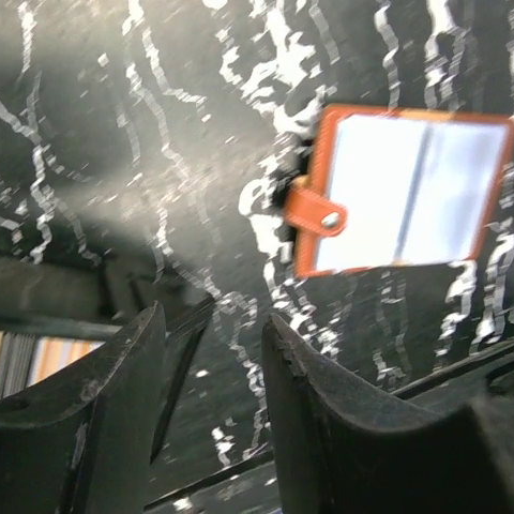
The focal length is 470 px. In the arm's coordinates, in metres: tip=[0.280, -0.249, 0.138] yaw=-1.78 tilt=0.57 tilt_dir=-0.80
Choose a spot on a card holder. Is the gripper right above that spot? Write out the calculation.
Card holder: at (391, 198)
Where the gripper would land: (138, 211)
Error right in the picture ≈ 0.156 m
Error up in the picture ≈ -0.004 m
Picture right, in the arm's axes = (cos(yaw), sin(yaw)) = (cos(-1.78), sin(-1.78)) = (-0.208, -0.978)
Picture up, in the arm's axes = (-sin(yaw), cos(yaw)) = (0.978, -0.208)
Move = error right × picture right + error up × picture up = 0.156 × (-0.208, -0.978) + (-0.004) × (0.978, -0.208) = (-0.036, -0.152) m
Goal = tip + move = (0.280, -0.249) + (-0.036, -0.152) = (0.244, -0.401) m
Length of the move = √((-0.036)² + (-0.152)²) = 0.156 m
Lined up (within 0.02 m)? 0.156 ≥ 0.02, so no
